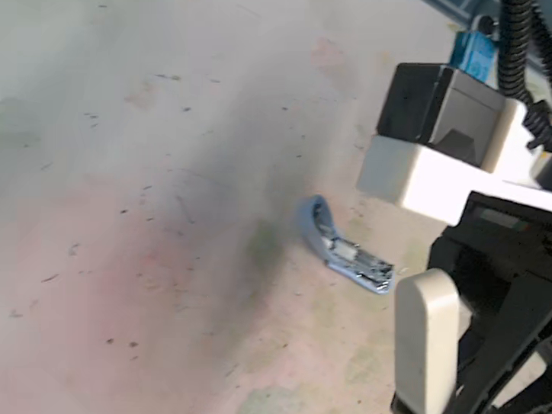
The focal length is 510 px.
Of the spot at x=210, y=200 and the spot at x=401, y=1, the camera is farther from the spot at x=401, y=1.
Out of the spot at x=19, y=397 and the spot at x=226, y=73, the one further from the camera is the spot at x=226, y=73.
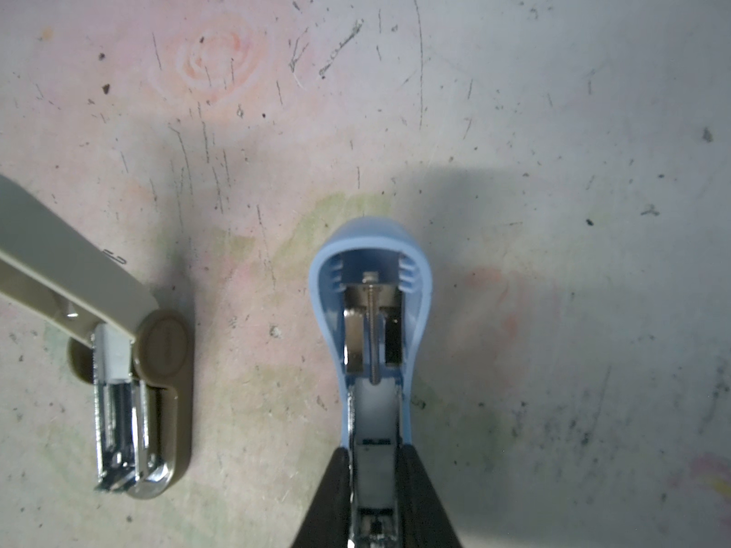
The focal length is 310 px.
Of the spot at x=15, y=115 and the spot at x=682, y=147, the camera is farther from the spot at x=15, y=115.
Out of the spot at x=108, y=104 and the spot at x=642, y=204, the one further from the camera is the spot at x=108, y=104.
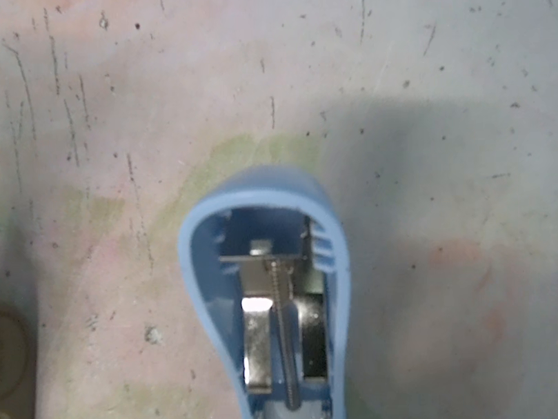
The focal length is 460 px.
Of the spot at x=114, y=43 and the spot at x=515, y=284, the camera is farther from the spot at x=114, y=43.
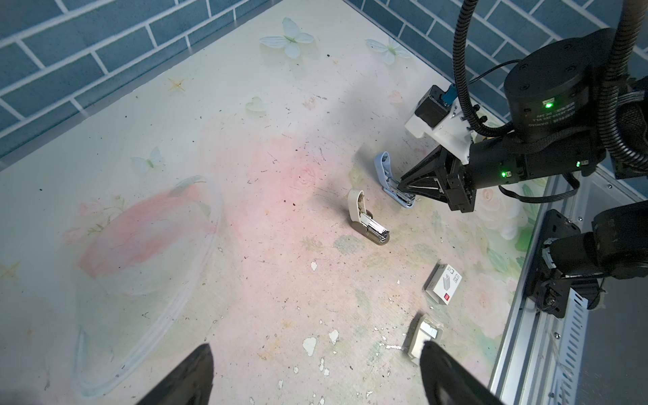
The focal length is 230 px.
Of the spot at x=116, y=319 and the spot at x=524, y=97, the camera is farther from the spot at x=116, y=319.
